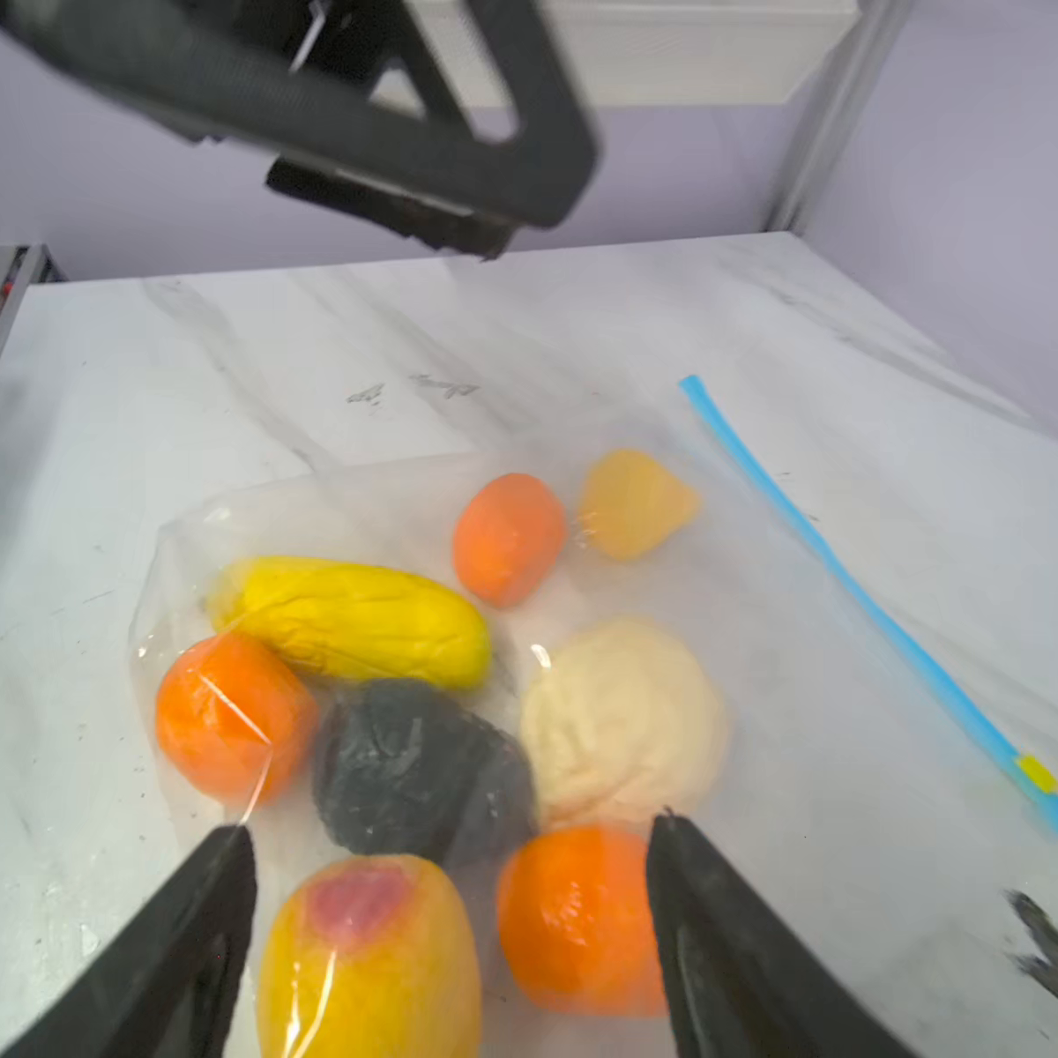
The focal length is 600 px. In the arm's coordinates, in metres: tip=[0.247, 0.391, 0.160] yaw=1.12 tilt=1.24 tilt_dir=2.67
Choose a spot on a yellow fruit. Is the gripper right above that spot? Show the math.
Yellow fruit: at (360, 622)
Spot straight below the gripper: (422, 953)
Error right in the picture ≈ -0.025 m
Error up in the picture ≈ 0.108 m
Picture right, in the arm's axes = (cos(yaw), sin(yaw)) = (cos(1.12), sin(1.12)) = (0.436, 0.900)
Picture up, in the arm's axes = (-sin(yaw), cos(yaw)) = (-0.900, 0.436)
Move = error right · picture right + error up · picture up = -0.025 · (0.436, 0.900) + 0.108 · (-0.900, 0.436) = (-0.108, 0.025) m
Target = tip + move = (0.247, 0.391) + (-0.108, 0.025) = (0.139, 0.416) m
Distance to move = √((-0.108)² + 0.025²) = 0.111 m
Lined up (within 0.02 m)? 0.111 ≥ 0.02, so no
